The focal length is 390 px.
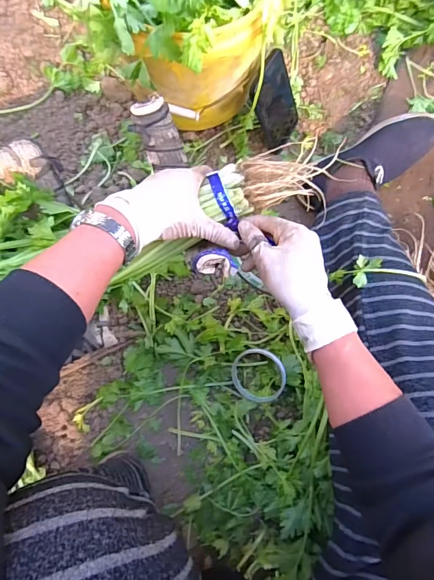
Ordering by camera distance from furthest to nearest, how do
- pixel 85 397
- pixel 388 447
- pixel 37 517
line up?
pixel 85 397
pixel 388 447
pixel 37 517

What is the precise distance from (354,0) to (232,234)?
0.598 m

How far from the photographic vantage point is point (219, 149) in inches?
26.83

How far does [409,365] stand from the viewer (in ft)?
1.384

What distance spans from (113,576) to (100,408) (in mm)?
446

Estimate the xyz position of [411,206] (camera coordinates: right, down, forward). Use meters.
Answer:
(0.333, -0.143, 0.670)

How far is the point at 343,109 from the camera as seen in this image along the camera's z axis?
0.716m

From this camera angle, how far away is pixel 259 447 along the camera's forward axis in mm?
603

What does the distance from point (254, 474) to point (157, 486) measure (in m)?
0.153

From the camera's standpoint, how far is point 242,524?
59.5 cm

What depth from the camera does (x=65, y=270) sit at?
299 mm

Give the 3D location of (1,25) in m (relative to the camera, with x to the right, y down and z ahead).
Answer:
(-0.384, -0.472, 0.697)

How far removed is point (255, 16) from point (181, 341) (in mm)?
442

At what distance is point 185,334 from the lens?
61.7 centimetres

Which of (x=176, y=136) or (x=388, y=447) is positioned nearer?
(x=388, y=447)

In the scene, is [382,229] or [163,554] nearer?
[163,554]

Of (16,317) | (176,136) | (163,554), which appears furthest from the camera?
(176,136)

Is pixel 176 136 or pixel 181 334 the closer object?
pixel 176 136

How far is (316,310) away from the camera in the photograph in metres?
0.362

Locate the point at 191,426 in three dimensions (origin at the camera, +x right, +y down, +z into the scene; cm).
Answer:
(-4.1, 21.6, 62.1)

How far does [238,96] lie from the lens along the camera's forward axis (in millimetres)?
624

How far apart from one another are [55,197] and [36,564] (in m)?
0.362

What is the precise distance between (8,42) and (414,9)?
0.730 meters
